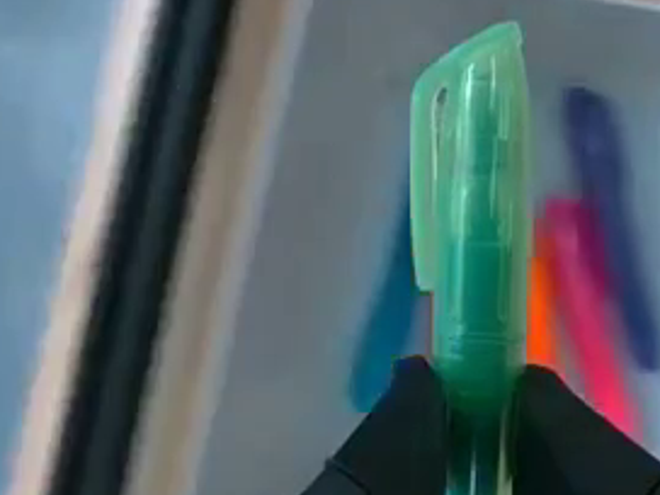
Pixel x=127, y=144 sits 0.257 metres from the camera.
The light green marker at x=464, y=195 has a depth from the camera of 0.095 metres.
The camera is separated from pixel x=251, y=377 by 0.215 metres.
Pixel x=479, y=8 has a depth from the camera of 0.213 metres.
Between pixel x=615, y=416 and pixel x=202, y=343, the one that lies farther from the camera is pixel x=202, y=343.
Pixel x=270, y=188 appears at a camera distance of 0.199 metres.
Judging by eye, pixel x=566, y=154 is 0.238 metres from the camera.
